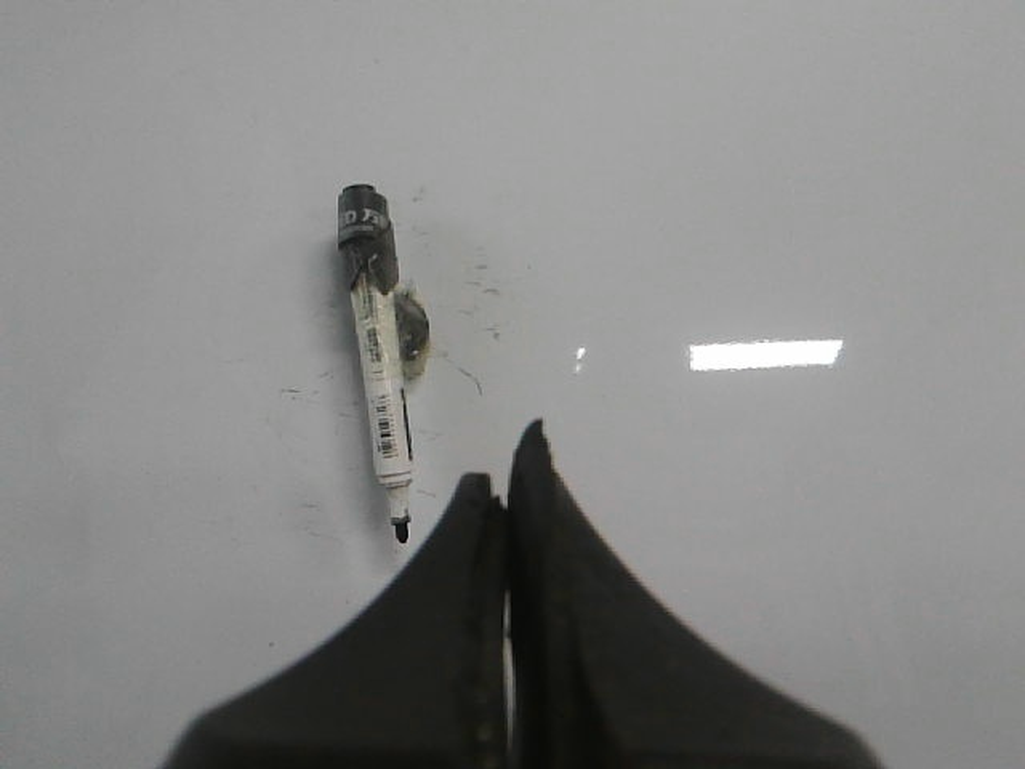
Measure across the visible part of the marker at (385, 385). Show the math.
Actual size ≈ 13.3 cm
Edge pixels: (359, 184), (405, 540)
Size in the image = √((405 − 359)² + (540 − 184)²) = 359 px
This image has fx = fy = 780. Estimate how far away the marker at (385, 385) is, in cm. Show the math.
Distance = focal length × actual size ÷ size in the image = 780 × 13.3 ÷ 359 = 28.9 cm
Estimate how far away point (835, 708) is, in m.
0.310
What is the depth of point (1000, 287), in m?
0.329
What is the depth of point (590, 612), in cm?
8.0
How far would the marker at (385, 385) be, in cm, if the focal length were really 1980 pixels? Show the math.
Distance = focal length × actual size ÷ size in the image = 1980 × 13.3 ÷ 359 = 73.4 cm
